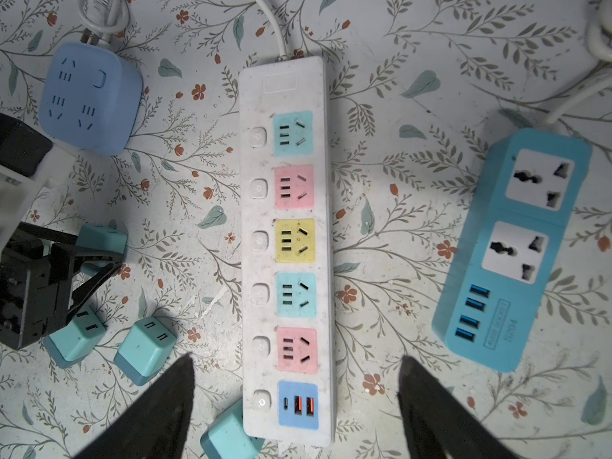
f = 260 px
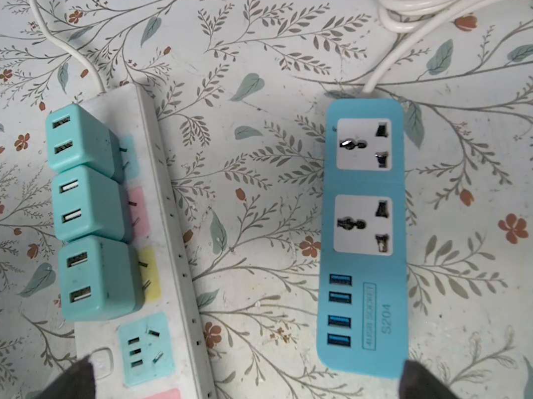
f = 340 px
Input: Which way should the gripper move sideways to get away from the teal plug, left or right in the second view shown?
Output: right
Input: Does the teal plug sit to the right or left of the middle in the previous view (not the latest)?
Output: left
